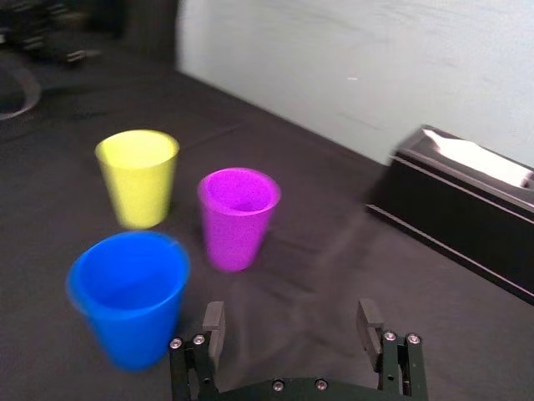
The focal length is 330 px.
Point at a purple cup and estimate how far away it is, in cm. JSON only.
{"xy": [239, 198], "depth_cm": 31.7}
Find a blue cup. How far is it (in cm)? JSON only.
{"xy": [127, 281], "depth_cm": 23.4}
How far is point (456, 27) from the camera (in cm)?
62.6
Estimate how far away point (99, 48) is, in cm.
74.6
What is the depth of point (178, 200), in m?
0.381
